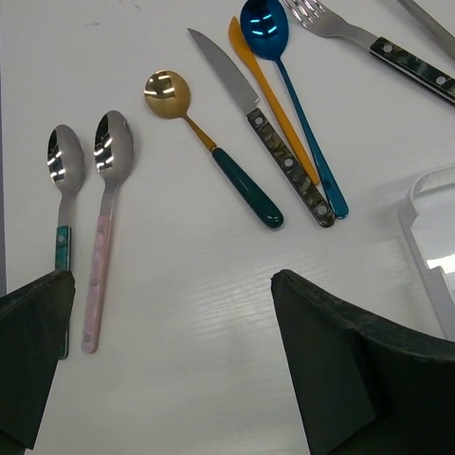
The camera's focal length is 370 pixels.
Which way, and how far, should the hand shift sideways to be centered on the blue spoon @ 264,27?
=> right by 7.5 cm
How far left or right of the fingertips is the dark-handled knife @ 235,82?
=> right by 5.2 cm
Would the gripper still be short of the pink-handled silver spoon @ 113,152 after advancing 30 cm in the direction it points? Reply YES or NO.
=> NO
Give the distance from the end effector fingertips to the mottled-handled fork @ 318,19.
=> 29.1 cm
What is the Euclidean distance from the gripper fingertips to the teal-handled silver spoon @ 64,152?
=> 23.6 cm
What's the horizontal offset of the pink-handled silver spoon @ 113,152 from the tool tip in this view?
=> left by 5.7 cm
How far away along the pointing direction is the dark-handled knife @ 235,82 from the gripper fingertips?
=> 23.0 cm
